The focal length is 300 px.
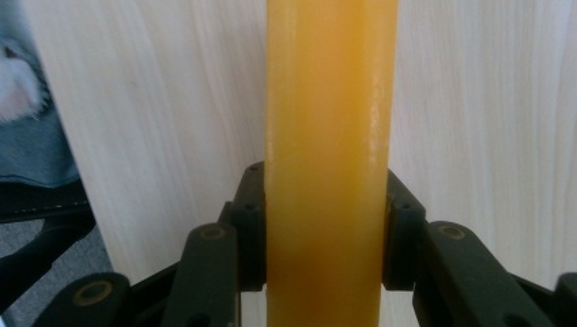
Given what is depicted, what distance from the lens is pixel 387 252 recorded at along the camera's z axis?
79mm

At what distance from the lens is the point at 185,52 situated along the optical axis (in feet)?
0.46

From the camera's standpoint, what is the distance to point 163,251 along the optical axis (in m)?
0.16

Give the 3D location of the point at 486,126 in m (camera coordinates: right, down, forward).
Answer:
(0.105, -0.020, 0.155)

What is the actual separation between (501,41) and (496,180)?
0.07 metres

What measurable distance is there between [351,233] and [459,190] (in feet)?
0.39

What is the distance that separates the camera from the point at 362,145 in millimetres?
72

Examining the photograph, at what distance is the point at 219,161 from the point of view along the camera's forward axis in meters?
0.15

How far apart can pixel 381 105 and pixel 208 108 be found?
9.8 centimetres

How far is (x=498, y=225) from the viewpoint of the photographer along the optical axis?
169 millimetres

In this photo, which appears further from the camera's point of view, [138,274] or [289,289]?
[138,274]

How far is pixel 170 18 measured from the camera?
5.38 inches

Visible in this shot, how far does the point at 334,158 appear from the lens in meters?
0.07

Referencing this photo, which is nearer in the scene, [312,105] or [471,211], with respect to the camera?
[312,105]

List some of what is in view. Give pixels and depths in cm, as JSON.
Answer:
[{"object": "orange block", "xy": [330, 136], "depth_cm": 7.1}]

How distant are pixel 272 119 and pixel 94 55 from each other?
0.12m

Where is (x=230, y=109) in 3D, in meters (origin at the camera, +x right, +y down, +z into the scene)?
(-0.029, -0.027, 0.148)

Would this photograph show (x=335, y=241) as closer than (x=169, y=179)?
Yes
